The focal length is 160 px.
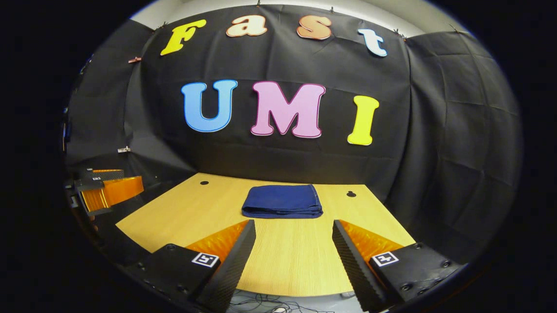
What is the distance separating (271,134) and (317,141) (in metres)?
0.226

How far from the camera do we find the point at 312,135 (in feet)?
2.377

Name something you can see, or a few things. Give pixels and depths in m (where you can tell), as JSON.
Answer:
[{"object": "jeans", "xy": [282, 201]}, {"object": "table", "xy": [288, 261], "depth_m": 0.335}]

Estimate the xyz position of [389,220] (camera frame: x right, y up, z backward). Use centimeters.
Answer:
(45.8, -31.3, -47.7)

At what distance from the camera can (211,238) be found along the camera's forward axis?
0.331ft

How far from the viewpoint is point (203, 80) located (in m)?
0.643

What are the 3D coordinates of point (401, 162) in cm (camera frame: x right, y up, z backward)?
(77.6, -5.2, -76.0)

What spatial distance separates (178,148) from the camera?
77.6 cm

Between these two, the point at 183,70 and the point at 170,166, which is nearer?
the point at 183,70

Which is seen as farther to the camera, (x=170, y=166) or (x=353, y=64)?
(x=170, y=166)

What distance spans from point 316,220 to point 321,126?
483 mm

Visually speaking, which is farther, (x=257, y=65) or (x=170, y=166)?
(x=170, y=166)

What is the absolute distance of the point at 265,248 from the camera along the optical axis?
0.387 m

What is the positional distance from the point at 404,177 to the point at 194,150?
4.147 ft

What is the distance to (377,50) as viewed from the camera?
1.859 ft

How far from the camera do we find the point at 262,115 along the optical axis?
699 millimetres

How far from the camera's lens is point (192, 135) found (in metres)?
0.749

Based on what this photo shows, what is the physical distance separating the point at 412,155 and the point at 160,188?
163.5cm
